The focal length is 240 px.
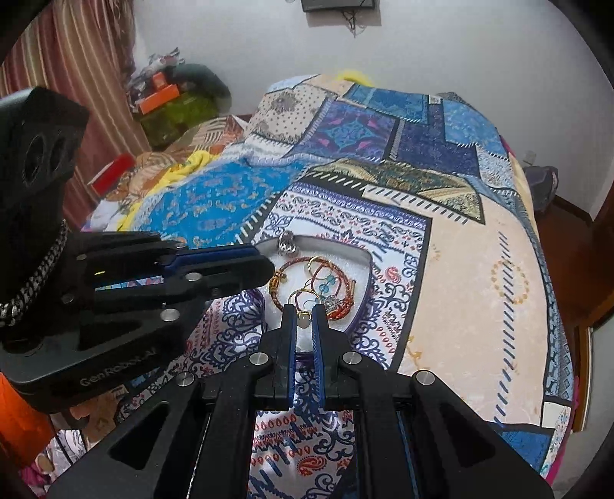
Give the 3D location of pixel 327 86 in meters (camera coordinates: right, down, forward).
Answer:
(0.088, -0.516, 0.596)

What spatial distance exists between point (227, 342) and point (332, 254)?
10.9 centimetres

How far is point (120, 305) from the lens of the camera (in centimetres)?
7.1

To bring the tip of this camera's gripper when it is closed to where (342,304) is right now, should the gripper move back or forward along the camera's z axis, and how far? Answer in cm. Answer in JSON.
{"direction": "forward", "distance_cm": 3.4}

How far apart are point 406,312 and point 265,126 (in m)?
0.53

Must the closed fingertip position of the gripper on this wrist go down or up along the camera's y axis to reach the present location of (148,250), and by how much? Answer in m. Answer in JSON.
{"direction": "up", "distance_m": 0.039}

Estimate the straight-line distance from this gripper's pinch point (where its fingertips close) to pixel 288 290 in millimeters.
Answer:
49

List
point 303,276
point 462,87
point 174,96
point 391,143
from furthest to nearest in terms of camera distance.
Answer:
1. point 174,96
2. point 462,87
3. point 391,143
4. point 303,276

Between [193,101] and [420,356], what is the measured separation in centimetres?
184.1

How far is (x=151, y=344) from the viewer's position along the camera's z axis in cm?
6.5

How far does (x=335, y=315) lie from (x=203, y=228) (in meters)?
0.20

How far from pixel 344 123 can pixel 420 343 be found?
52.6 cm

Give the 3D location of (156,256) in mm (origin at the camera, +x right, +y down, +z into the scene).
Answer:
(-82, 1, 120)

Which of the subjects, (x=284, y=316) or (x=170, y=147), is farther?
(x=170, y=147)

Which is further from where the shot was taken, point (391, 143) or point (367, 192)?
point (391, 143)

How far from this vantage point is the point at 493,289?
0.17 metres

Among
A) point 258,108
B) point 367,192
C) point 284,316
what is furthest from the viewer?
point 258,108

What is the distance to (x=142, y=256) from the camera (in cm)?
11.4

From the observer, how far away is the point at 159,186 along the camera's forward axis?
56.0 centimetres

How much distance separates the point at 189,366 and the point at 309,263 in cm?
13.0

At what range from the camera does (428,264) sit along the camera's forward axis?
7.99 inches

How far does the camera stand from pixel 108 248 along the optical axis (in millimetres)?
110

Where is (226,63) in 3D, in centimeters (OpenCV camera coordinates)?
(-52.3, -136.3, 123.6)

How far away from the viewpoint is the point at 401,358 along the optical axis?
15.2 centimetres

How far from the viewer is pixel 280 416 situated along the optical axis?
131mm

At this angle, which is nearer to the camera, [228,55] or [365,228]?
[365,228]

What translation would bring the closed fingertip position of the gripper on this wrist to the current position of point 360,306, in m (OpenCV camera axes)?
(0.040, -0.002, 0.023)
